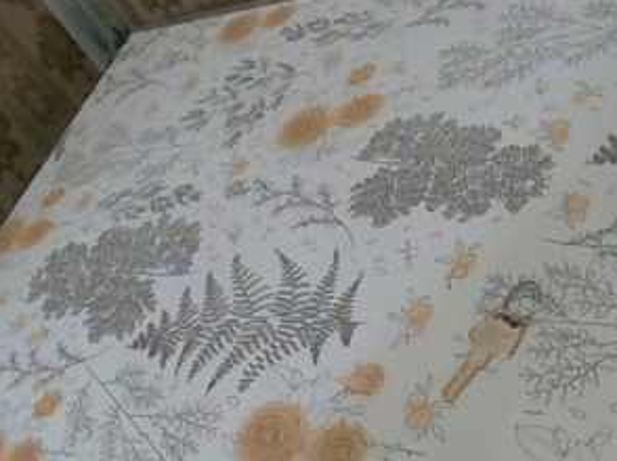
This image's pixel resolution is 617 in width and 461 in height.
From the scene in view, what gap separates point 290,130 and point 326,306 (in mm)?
168

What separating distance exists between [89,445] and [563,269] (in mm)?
281

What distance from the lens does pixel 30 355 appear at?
552 millimetres

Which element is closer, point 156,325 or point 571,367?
point 571,367

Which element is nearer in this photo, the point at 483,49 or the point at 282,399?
the point at 282,399

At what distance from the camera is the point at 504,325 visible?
389mm

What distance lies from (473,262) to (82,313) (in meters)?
0.274

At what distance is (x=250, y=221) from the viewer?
534 mm

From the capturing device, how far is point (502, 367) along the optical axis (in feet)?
1.240

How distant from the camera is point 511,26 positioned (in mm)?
541

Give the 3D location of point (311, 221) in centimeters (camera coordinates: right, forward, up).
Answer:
(0.1, 50.7, 0.5)

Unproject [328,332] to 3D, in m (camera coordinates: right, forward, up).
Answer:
(0.010, 0.440, -0.055)

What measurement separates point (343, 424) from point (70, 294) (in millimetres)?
263

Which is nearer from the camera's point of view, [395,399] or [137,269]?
[395,399]

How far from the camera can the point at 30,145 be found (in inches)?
31.74

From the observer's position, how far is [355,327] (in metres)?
0.434

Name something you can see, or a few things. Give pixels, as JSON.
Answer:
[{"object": "ring", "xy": [532, 294]}]

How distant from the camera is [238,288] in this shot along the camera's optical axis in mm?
497
